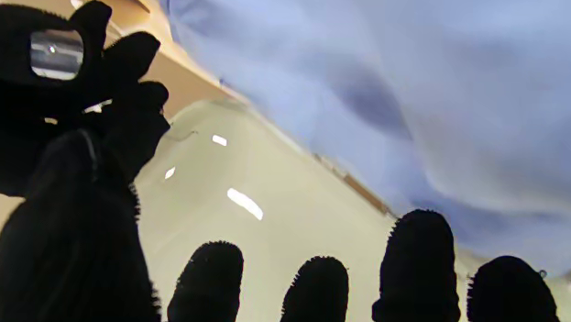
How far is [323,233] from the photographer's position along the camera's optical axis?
0.404 meters

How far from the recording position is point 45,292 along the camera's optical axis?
55mm

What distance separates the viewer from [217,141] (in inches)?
18.50

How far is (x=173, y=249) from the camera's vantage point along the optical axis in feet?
1.315

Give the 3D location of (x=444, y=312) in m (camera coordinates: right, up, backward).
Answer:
(0.034, -0.033, -0.112)

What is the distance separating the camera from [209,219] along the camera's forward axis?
1.366ft

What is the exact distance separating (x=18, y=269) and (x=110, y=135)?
0.440 ft

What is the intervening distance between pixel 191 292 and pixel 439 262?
0.062m

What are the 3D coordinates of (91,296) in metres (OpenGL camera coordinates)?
(-0.024, -0.017, -0.058)

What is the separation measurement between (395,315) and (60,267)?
78 mm

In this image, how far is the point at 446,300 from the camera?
4.48 inches

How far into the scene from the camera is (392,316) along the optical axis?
112 millimetres

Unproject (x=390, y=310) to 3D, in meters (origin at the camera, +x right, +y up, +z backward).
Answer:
(0.023, -0.034, -0.113)

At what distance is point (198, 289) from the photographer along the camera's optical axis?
0.131 metres

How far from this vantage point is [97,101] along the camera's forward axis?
19.8 cm
